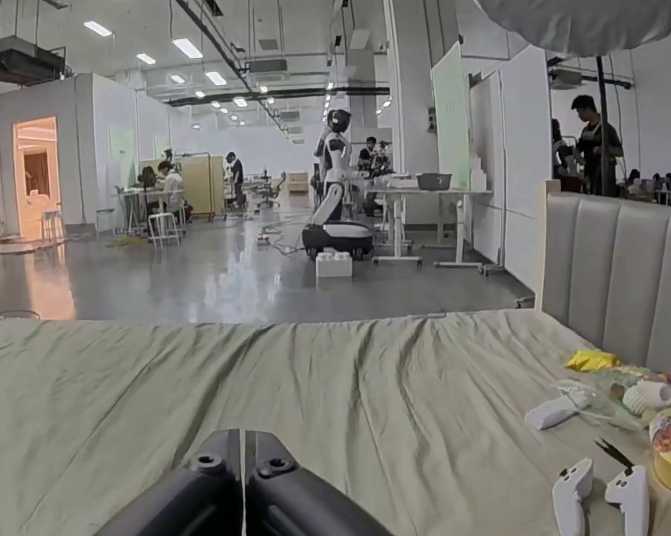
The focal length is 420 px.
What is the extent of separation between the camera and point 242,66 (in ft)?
23.866

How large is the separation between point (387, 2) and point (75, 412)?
666.8cm

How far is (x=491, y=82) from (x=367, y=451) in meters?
3.785

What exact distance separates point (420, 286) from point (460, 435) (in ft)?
9.223

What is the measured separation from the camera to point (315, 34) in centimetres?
742.9

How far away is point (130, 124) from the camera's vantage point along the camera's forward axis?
6954mm

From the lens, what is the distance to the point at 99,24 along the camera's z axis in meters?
6.133

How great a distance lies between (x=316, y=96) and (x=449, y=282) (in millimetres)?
5079

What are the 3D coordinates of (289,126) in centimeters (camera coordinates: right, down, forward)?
(-76.3, -255.1, 728.2)

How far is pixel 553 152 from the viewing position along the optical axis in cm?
252.0

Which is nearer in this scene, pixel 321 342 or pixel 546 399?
pixel 546 399

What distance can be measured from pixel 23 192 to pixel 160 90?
3257 mm

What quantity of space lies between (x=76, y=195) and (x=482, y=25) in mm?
7517

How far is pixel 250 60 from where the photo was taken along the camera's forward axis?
7.277 metres

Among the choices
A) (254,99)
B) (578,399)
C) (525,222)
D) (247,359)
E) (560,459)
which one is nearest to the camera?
(560,459)

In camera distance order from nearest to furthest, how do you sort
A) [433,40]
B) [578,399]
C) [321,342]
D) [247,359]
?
[578,399]
[247,359]
[321,342]
[433,40]

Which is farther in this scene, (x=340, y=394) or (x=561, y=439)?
(x=340, y=394)

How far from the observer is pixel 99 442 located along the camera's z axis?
56.3 centimetres

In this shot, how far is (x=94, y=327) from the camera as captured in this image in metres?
1.070

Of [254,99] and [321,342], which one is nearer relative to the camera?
[321,342]

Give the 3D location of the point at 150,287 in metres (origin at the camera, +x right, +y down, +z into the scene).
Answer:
(-1.648, 0.182, 3.512)

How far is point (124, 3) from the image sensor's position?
5.840m

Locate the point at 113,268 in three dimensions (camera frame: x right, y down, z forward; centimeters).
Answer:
(-240.6, 1.8, 415.8)
